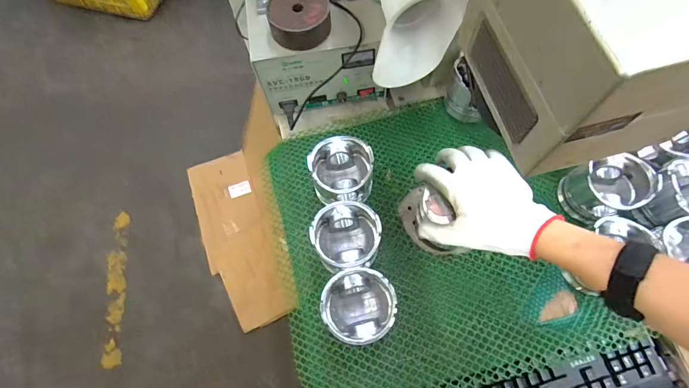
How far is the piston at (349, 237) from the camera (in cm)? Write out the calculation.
Edges: (308, 235), (381, 235)
Actual size ~ 10.0 cm
Size in pixels = 381 - 308 = 73 px
Focal length ~ 360 px
Distance from the camera = focal length * actual size / size in pixels = 360 * 10.0 / 73 = 49.3 cm
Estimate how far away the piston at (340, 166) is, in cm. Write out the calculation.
Edges: (340, 135), (340, 200)
Actual size ~ 9.7 cm
Size in pixels = 200 - 135 = 65 px
Distance from the camera = focal length * actual size / size in pixels = 360 * 9.7 / 65 = 53.7 cm
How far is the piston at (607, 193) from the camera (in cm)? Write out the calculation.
Edges: (560, 206), (656, 171)
Actual size ~ 14.9 cm
Size in pixels = sqrt((656 - 560)**2 + (206 - 171)**2) = 102 px
Distance from the camera = focal length * actual size / size in pixels = 360 * 14.9 / 102 = 52.6 cm
